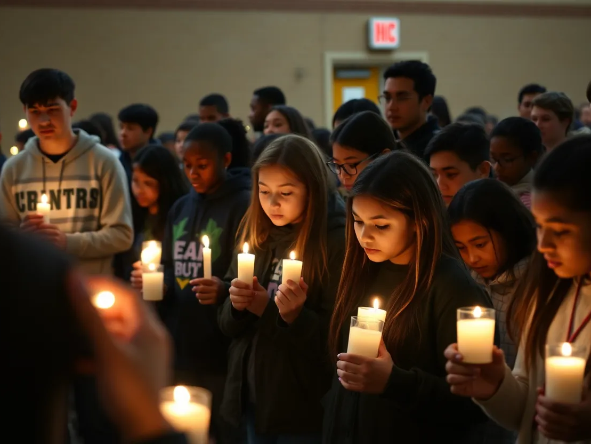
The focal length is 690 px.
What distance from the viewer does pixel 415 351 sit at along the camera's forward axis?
2.00 metres

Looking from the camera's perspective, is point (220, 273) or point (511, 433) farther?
point (220, 273)

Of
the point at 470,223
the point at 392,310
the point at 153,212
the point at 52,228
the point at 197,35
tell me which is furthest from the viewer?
the point at 197,35

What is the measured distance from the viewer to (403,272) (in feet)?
7.01

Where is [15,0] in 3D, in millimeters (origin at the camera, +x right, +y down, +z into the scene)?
(-3811, -3003, 9421)

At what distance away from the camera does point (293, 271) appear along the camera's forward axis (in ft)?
7.57

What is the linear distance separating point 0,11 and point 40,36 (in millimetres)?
596

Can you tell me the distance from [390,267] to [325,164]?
2.48 feet

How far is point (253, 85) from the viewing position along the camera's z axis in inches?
410

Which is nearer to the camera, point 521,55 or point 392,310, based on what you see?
point 392,310

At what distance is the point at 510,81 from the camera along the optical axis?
11.3 meters

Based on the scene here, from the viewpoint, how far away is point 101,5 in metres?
9.72

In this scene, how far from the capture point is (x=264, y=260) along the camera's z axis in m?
2.76

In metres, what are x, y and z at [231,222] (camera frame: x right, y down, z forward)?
(-0.31, 0.00, 3.29)

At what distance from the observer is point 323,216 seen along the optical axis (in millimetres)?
2682

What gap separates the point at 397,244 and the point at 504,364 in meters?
0.53

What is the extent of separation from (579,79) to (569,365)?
11.3m

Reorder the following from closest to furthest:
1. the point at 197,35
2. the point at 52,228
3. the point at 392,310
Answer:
1. the point at 392,310
2. the point at 52,228
3. the point at 197,35

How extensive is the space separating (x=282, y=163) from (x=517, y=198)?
88 cm

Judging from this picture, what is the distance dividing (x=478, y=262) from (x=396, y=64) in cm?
214

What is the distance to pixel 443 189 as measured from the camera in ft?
10.4

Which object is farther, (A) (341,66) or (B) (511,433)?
(A) (341,66)

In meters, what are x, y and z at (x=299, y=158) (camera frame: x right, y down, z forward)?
(0.01, -0.24, 2.68)
